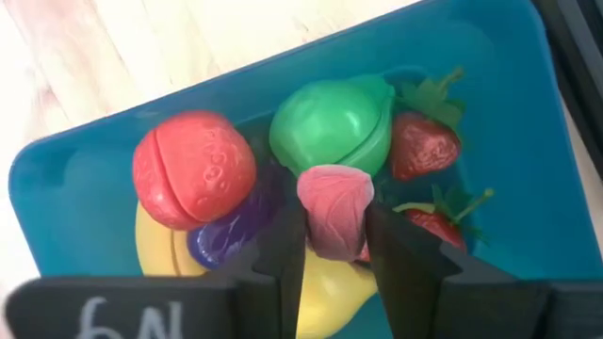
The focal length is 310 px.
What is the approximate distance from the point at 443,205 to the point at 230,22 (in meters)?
0.146

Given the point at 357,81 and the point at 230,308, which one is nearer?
the point at 230,308

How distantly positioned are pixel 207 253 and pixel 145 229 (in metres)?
0.031

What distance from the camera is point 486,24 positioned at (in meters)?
0.102

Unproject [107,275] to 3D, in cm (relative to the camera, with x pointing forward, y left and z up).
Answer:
(13.5, 8.6, -4.8)

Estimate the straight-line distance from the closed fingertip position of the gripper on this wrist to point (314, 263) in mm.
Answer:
41

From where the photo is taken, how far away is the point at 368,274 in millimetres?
147

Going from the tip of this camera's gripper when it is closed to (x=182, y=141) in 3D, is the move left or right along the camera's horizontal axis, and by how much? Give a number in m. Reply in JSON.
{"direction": "left", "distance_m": 0.049}

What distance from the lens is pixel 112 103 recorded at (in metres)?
0.175

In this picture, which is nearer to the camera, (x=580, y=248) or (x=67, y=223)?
(x=580, y=248)

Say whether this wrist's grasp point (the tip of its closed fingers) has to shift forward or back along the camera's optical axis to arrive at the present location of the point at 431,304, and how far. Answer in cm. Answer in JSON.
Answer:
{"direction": "back", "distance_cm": 4.7}

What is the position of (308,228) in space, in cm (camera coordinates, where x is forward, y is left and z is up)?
(10.0, -0.3, -2.0)

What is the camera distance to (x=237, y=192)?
0.108 metres

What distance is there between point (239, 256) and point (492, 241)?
0.426ft

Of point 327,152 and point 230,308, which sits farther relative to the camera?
point 327,152

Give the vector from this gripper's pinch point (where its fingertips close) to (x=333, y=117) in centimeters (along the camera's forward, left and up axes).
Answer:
(1.0, -0.2, 3.8)

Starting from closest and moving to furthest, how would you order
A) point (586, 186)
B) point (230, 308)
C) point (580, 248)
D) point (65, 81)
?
point (230, 308)
point (580, 248)
point (586, 186)
point (65, 81)

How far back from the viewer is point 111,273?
13.7 cm

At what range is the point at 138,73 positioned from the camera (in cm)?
17.2

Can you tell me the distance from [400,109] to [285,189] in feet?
0.220

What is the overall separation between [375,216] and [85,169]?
0.124 metres

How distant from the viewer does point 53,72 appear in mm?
177

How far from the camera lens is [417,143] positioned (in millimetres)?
135

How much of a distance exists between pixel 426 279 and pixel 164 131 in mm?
90

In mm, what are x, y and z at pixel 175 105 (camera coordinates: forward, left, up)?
(111, 45, 22)

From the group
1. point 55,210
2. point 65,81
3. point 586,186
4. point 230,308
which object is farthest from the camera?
point 65,81

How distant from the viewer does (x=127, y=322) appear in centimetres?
3.6
